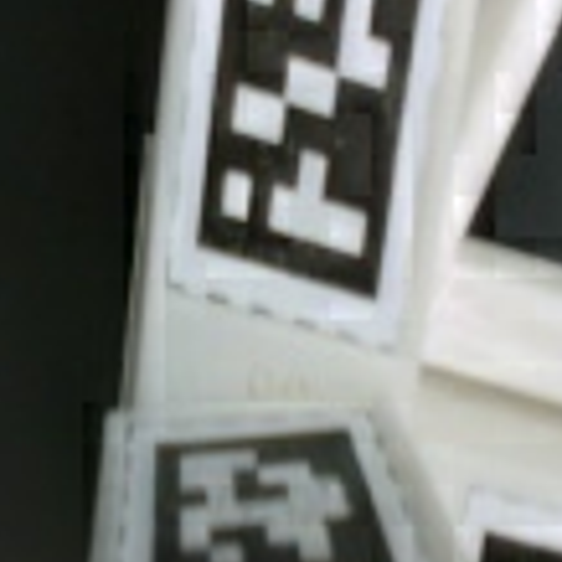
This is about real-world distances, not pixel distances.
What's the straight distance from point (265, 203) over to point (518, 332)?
3.4 cm

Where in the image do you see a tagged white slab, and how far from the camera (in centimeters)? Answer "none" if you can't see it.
(327, 95), 10.1 cm

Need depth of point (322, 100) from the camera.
10.1 cm

